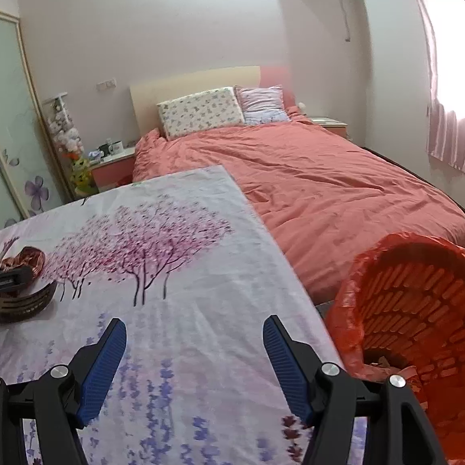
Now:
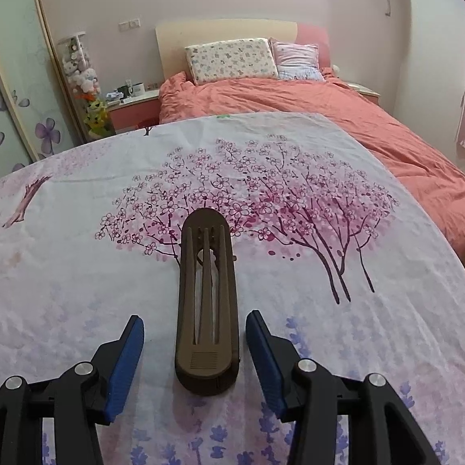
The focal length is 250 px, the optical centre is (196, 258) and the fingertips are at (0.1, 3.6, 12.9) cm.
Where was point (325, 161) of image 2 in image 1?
[186, 210]
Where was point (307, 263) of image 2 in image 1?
[127, 283]
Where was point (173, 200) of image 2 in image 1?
[75, 252]
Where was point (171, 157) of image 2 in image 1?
[87, 222]
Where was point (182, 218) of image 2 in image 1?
[75, 263]
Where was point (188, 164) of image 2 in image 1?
[93, 227]
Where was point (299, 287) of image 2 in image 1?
[115, 297]
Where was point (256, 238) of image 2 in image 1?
[105, 271]
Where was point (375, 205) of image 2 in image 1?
[205, 238]
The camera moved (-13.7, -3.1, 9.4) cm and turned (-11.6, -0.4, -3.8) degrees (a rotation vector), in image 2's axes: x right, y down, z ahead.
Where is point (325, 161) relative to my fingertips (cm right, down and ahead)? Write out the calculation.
In image 1: (186, 210)
Lens distortion: too large to triangulate
Depth ≈ 21.9 cm
Right of the camera ≈ 13.2 cm
Down from the camera ≈ -10.0 cm
Offset = (right, down, depth) - fingertips = (13.2, -10.0, 21.9) - (0.1, 3.6, 12.9) = (13.1, -13.6, 9.0) cm
Would closing now pinch that exact spot? no
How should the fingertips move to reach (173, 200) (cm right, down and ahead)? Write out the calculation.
In image 1: (75, 252)
Lens distortion: too large to triangulate
Depth ≈ 20.3 cm
Right of the camera = (x - centre x) · depth / focal length = (173 - 196) · 20.3 / 250 = -1.9 cm
Down from the camera = (y - centre y) · depth / focal length = (200 - 258) · 20.3 / 250 = -4.7 cm
Offset = (right, down, depth) - fingertips = (-1.9, -4.7, 20.3) - (0.1, 3.6, 12.9) = (-2.0, -8.3, 7.4) cm
Would closing now pinch that exact spot? no
